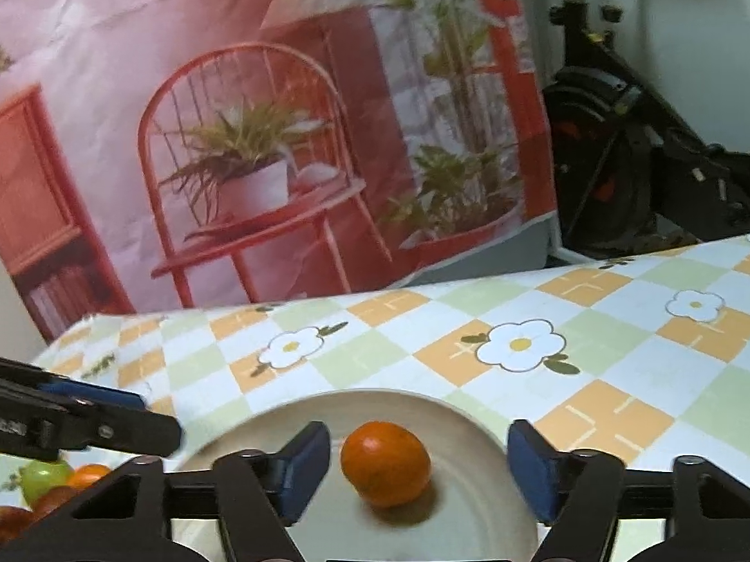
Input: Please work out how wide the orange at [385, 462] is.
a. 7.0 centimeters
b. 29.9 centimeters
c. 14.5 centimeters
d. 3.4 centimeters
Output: d.
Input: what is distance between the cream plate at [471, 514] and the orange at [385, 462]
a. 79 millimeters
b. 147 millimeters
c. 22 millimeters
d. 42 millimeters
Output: d.
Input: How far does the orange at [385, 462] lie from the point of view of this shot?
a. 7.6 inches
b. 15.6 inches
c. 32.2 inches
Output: a.
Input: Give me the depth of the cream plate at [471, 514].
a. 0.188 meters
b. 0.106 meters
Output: a.
